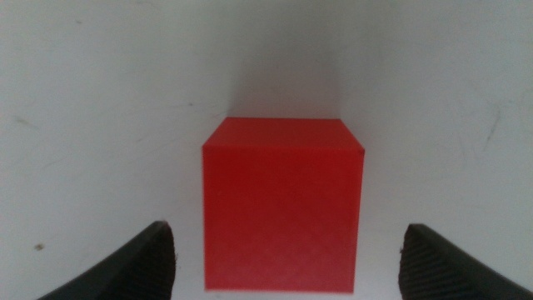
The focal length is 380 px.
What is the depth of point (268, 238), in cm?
11.1
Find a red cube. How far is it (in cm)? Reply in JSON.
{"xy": [283, 204], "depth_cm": 10.9}
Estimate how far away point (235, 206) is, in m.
0.110
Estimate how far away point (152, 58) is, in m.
0.152
